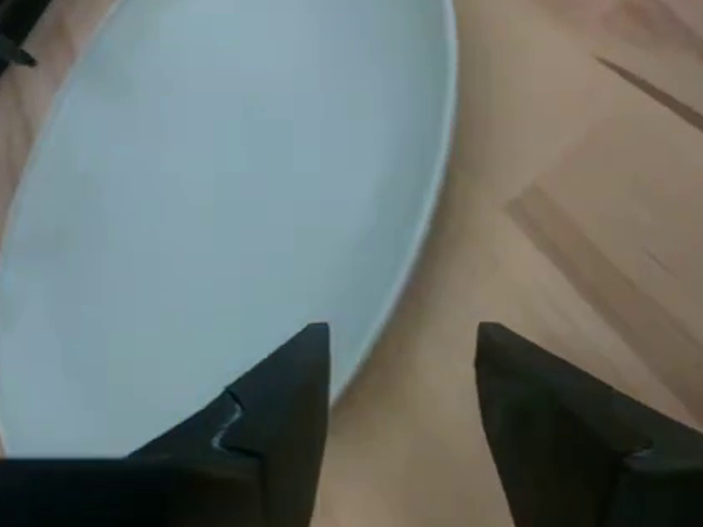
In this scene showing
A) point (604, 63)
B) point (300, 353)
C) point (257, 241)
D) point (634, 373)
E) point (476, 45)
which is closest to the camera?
point (300, 353)

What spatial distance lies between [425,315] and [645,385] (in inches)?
2.19

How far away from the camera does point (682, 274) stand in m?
0.110

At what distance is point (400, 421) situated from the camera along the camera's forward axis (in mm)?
142

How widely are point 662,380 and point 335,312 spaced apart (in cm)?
8.8

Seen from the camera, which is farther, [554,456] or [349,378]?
[349,378]

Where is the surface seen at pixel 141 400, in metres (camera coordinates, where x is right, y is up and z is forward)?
(-0.080, -0.052, 0.209)

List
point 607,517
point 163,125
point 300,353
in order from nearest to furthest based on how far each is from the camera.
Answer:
1. point 607,517
2. point 300,353
3. point 163,125

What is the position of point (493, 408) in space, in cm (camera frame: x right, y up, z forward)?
(2.5, -2.5, 9.5)

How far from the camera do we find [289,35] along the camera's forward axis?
0.216 meters

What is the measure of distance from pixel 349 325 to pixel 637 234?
0.078m

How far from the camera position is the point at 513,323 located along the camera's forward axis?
0.426ft

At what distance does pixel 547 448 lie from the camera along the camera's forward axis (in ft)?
0.244

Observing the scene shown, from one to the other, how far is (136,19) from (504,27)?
229mm

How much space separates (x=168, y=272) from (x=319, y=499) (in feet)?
0.377

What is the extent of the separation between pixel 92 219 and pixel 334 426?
7.37 inches

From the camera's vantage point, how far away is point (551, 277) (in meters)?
0.127

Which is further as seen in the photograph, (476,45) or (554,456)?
(476,45)

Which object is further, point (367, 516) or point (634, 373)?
point (367, 516)

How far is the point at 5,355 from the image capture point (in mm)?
286

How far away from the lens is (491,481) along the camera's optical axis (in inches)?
4.85

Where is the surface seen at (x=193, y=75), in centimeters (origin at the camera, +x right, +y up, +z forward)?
(-7.4, 8.8, 25.3)

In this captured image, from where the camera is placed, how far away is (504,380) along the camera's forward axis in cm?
8.8
